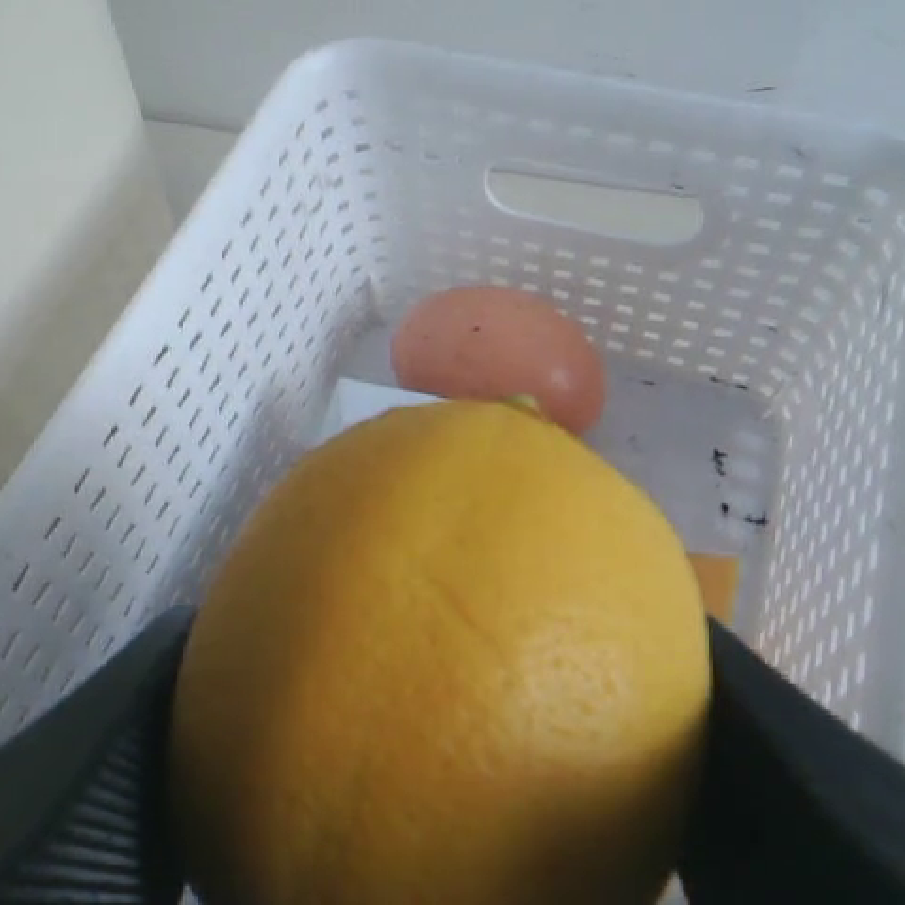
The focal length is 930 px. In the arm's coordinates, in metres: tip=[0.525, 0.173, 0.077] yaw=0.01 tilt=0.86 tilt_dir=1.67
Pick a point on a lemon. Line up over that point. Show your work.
Lemon: at (444, 660)
Where the gripper would land: (442, 677)
Offset right in the picture ≈ 0.004 m
Offset up in the picture ≈ -0.009 m
Picture right, in the arm's axes = (cos(yaw), sin(yaw)) = (cos(0.01), sin(0.01)) = (1.000, 0.010)
Picture up, in the arm's axes = (-sin(yaw), cos(yaw)) = (-0.010, 1.000)
Move = offset right × picture right + offset up × picture up = 0.004 × (1.000, 0.010) + (-0.009) × (-0.010, 1.000) = (0.004, -0.009) m
Goal = tip + move = (0.525, 0.173) + (0.004, -0.009) = (0.529, 0.164) m
Distance to move = √(0.004² + (-0.009)²) = 0.010 m
Lined up already (within 0.02 m)? 0.010 < 0.02, so yes
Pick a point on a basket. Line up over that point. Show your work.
Basket: at (210, 378)
Where the gripper would land: (442, 677)
Offset right in the picture ≈ -0.054 m
Offset up in the picture ≈ 0.078 m
Picture right, in the arm's axes = (cos(yaw), sin(yaw)) = (cos(0.01), sin(0.01)) = (1.000, 0.010)
Picture up, in the arm's axes = (-sin(yaw), cos(yaw)) = (-0.010, 1.000)
Move = offset right × picture right + offset up × picture up = -0.054 × (1.000, 0.010) + 0.078 × (-0.010, 1.000) = (-0.055, 0.077) m
Goal = tip + move = (0.525, 0.173) + (-0.055, 0.077) = (0.470, 0.250) m
Distance to move = √((-0.055)² + 0.077²) = 0.095 m
Lined up already (within 0.02 m)? 0.095 ≥ 0.02, so no
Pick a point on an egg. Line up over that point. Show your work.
Egg: at (494, 351)
Where the gripper would land: (442, 677)
Offset right in the picture ≈ 0.008 m
Offset up in the picture ≈ 0.096 m
Picture right, in the arm's axes = (cos(yaw), sin(yaw)) = (cos(0.01), sin(0.01)) = (1.000, 0.010)
Picture up, in the arm's axes = (-sin(yaw), cos(yaw)) = (-0.010, 1.000)
Move = offset right × picture right + offset up × picture up = 0.008 × (1.000, 0.010) + 0.096 × (-0.010, 1.000) = (0.007, 0.096) m
Goal = tip + move = (0.525, 0.173) + (0.007, 0.096) = (0.532, 0.269) m
Distance to move = √(0.007² + 0.096²) = 0.096 m
Lined up already (within 0.02 m)? 0.096 ≥ 0.02, so no
